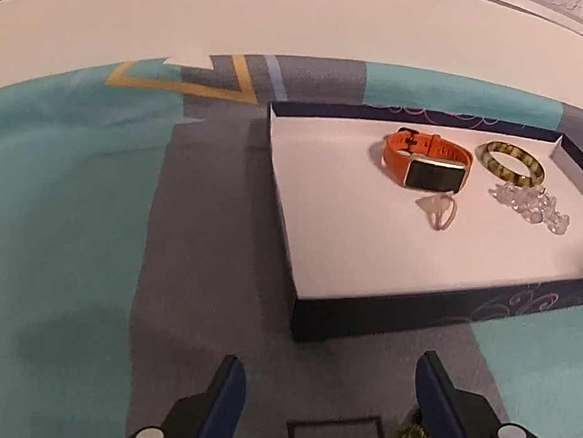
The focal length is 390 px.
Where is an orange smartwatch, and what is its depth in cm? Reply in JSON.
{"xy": [428, 163], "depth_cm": 24.7}
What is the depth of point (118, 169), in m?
0.243
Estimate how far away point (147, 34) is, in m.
0.278
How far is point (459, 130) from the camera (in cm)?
31.3
